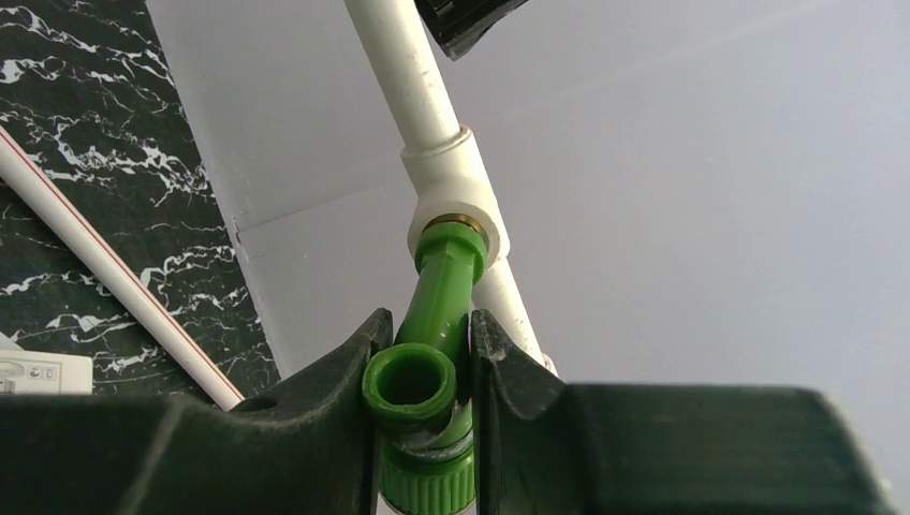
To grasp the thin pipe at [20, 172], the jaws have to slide left.
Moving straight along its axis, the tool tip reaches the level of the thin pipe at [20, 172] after 22 centimeters.
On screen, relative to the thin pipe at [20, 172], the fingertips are lower.
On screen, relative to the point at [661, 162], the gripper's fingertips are lower.
